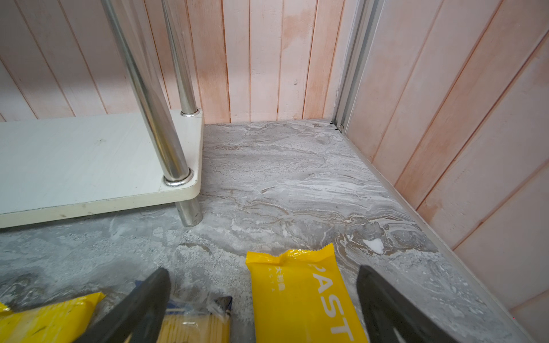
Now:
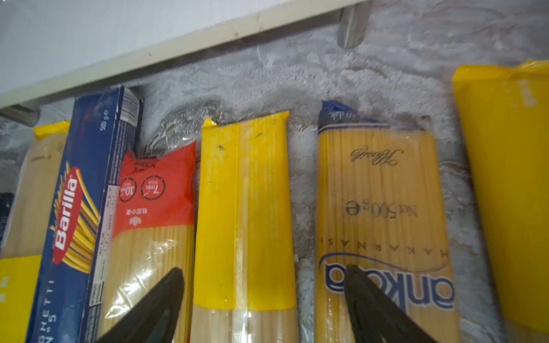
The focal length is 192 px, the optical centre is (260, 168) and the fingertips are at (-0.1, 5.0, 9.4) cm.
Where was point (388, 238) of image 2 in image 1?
out of view
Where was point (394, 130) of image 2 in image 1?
[188, 317]
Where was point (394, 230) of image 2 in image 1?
out of view
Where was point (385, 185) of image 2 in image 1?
out of view
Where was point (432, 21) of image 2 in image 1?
[248, 211]
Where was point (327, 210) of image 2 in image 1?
out of view
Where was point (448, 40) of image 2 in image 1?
[256, 226]
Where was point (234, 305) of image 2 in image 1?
out of view
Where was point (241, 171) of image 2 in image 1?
out of view
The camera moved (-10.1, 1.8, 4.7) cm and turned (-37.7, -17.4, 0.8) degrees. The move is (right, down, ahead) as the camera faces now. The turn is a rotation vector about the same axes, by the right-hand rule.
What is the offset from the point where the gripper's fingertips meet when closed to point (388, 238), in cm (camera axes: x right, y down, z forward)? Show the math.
In image 1: out of view, so can't triangulate
Depth ≈ 12.6 cm
Right of the camera ≈ 8.4 cm
Down from the camera ≈ 4.3 cm
From the fingertips = (right, down, depth) - fingertips = (8.4, 4.3, 12.6) - (-0.1, 5.0, 9.4) = (8.5, -0.7, 3.2) cm
If I closed now, would that point be between the fingertips? no
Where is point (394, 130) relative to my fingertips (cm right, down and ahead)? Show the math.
In image 1: (188, 317)
Lens distortion: small
Without the rotation = (188, 317) rotated by (37.7, 17.4, -0.8) degrees = (260, 165)
Parallax in x = 260 - 394 = -134 px
Pixels from centre = 260 - 260 = 0 px
Depth = (focal length × move right - pixels from centre × move ahead) / parallax = (192 × (-10.1) - 0 × 4.7) / (-134) = (-1939.2 - 0) / (-134) = -1939.2 / (-134) = 14.5 cm
Right of the camera ≈ 10.2 cm
Down from the camera ≈ -2.6 cm
From the fingertips = (right, down, depth) - fingertips = (10.2, -2.6, 14.5) - (-0.1, 5.0, 9.4) = (10.3, -7.6, 5.1) cm
If I closed now, would that point be between the fingertips? no
